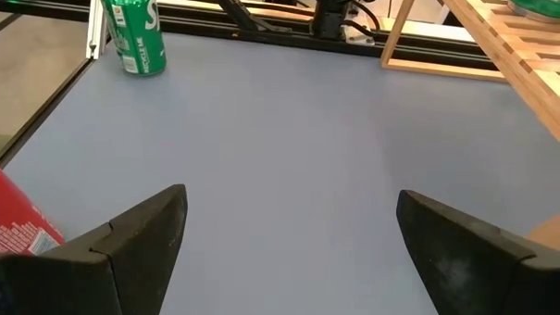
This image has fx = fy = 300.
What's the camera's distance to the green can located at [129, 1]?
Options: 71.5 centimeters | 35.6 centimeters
35.6 centimeters
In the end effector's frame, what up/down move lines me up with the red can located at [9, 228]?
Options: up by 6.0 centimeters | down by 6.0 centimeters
down by 6.0 centimeters
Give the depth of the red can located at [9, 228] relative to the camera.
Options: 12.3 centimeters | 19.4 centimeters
19.4 centimeters
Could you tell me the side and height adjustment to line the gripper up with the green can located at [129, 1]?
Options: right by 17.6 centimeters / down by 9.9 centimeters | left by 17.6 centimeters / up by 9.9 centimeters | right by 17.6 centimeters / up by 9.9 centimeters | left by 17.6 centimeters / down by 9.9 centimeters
left by 17.6 centimeters / up by 9.9 centimeters
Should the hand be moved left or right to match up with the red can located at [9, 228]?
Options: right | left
left
